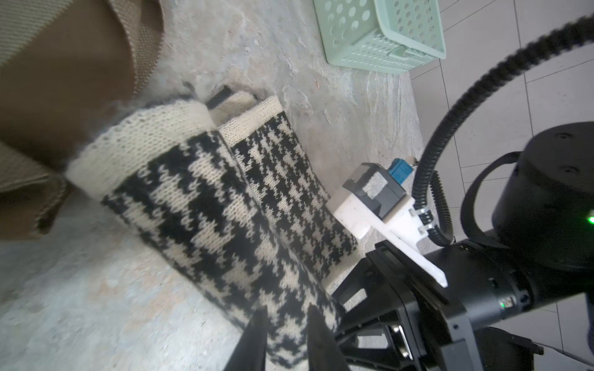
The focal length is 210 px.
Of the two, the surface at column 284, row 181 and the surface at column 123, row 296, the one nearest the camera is the surface at column 123, row 296.
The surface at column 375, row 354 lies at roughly 164 mm from the camera.
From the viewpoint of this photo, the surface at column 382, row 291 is 154 mm away.
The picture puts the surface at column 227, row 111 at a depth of 190 mm.
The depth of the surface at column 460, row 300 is 138 mm.
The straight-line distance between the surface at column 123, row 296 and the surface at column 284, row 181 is 146 mm.
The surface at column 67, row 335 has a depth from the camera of 120 mm.
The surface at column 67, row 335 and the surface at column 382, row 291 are 201 mm apart.
